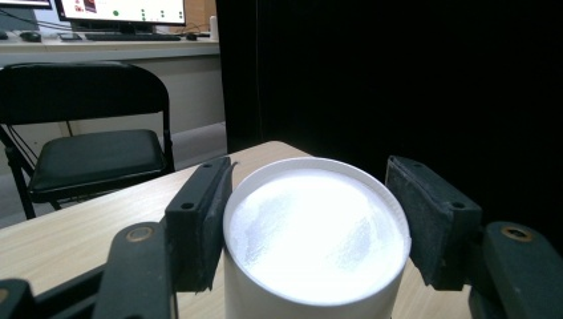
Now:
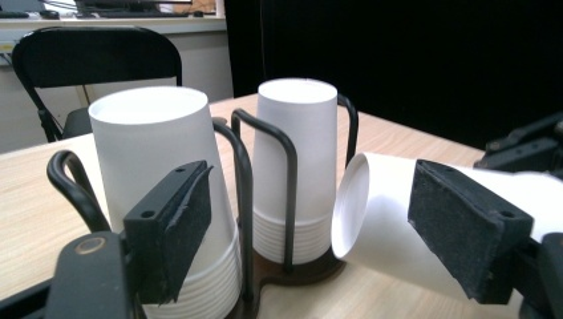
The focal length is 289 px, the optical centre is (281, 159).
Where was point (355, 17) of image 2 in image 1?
[353, 52]
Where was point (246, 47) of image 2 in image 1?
[239, 74]
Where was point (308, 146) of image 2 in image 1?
out of view
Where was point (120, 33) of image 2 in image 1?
[101, 70]
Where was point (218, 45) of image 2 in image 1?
[210, 69]
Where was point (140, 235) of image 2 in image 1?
on the gripper
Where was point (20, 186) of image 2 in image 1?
out of view
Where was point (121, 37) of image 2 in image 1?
[102, 74]
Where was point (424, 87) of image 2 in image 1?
[424, 128]
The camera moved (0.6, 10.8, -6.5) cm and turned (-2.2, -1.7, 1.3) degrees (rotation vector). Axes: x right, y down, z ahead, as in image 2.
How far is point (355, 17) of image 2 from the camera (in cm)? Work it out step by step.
Match in image 1: (353, 52)
Lens distortion: small
Without the rotation = (353, 52) rotated by (2.2, 1.7, -1.3) degrees = (361, 37)
Disparity in y = 37 - 17 = 20 px
Pixels from centre = 37 - 159 = -122 px
Depth = (focal length × move down - pixels from centre × move ahead) / disparity = (289 × 10.8 - (-122) × (-6.5)) / 20 = (3121.2 - 793) / 20 = 2328.2 / 20 = 116.4 cm
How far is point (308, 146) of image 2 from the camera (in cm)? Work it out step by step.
Match in image 1: out of view, so can't triangulate
Depth by eye ≈ 18.9 cm
